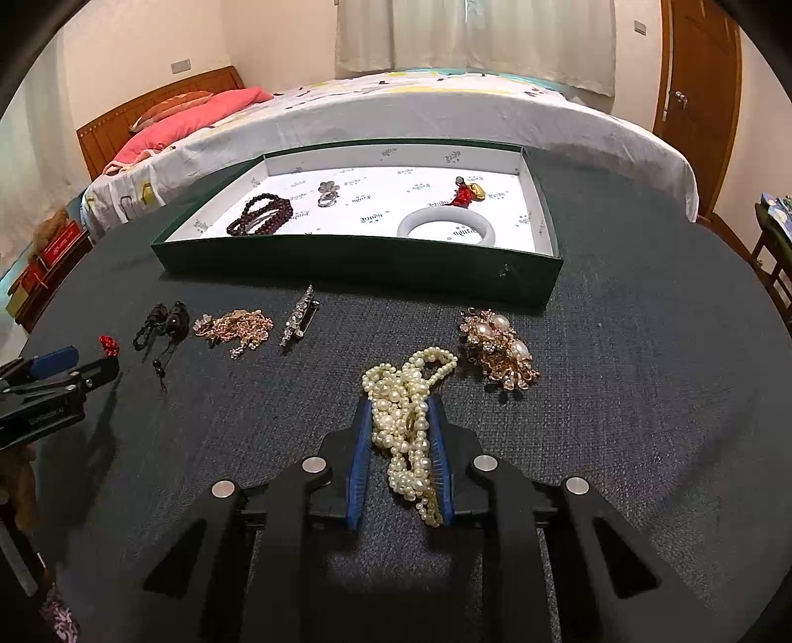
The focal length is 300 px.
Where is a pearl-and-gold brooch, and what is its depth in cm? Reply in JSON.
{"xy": [500, 351], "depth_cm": 13.5}
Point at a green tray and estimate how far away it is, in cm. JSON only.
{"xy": [346, 261], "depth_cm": 17.1}
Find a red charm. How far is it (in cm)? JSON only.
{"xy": [465, 193], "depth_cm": 23.4}
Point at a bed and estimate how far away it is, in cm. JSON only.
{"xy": [396, 114], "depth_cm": 42.2}
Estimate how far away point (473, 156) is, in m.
0.280
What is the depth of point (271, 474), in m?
0.114
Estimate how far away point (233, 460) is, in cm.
11.8
